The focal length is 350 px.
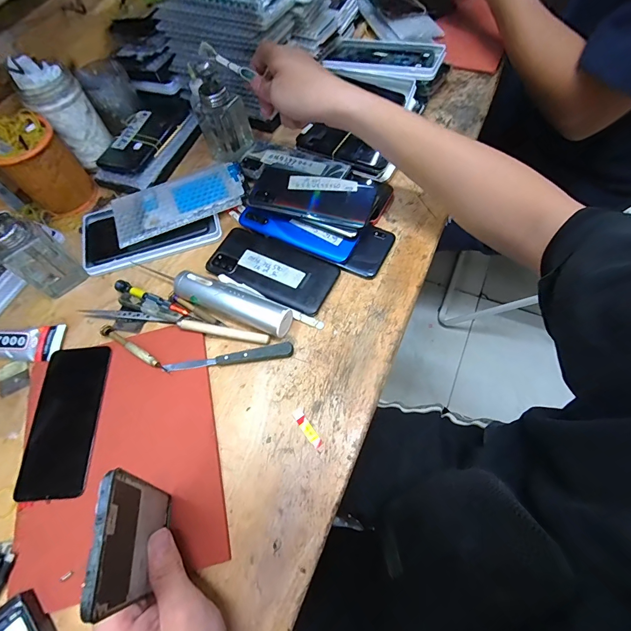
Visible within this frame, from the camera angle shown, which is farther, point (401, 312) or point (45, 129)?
point (45, 129)

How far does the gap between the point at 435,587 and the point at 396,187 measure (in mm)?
469

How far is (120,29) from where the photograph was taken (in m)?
0.57

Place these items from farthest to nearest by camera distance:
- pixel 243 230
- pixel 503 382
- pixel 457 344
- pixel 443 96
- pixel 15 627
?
1. pixel 457 344
2. pixel 503 382
3. pixel 443 96
4. pixel 243 230
5. pixel 15 627

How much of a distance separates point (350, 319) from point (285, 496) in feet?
0.65

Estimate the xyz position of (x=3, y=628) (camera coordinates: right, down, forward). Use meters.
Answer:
(-0.271, 0.273, 0.302)

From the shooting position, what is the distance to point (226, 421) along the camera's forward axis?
370 mm

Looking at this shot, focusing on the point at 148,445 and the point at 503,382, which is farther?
the point at 503,382

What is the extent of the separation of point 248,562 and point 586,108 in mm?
687

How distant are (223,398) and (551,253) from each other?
35.1cm

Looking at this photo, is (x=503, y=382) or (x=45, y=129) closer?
(x=45, y=129)

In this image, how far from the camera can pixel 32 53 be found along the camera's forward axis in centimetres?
50.1

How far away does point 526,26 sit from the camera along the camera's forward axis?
0.51 metres

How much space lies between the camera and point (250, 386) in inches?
15.12

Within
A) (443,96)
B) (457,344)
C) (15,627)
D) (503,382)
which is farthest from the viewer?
(457,344)

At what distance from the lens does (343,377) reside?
0.38 m

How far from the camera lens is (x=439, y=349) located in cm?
113.6

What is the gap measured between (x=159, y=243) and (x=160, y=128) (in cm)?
20.1

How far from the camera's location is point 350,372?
1.239 feet

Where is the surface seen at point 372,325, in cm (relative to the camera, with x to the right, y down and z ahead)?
(6.6, 1.2, 40.1)

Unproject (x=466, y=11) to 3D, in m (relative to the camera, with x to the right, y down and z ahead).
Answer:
(0.273, -0.543, 0.643)

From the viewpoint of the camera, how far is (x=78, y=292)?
1.541 ft

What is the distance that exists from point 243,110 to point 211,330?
0.33m
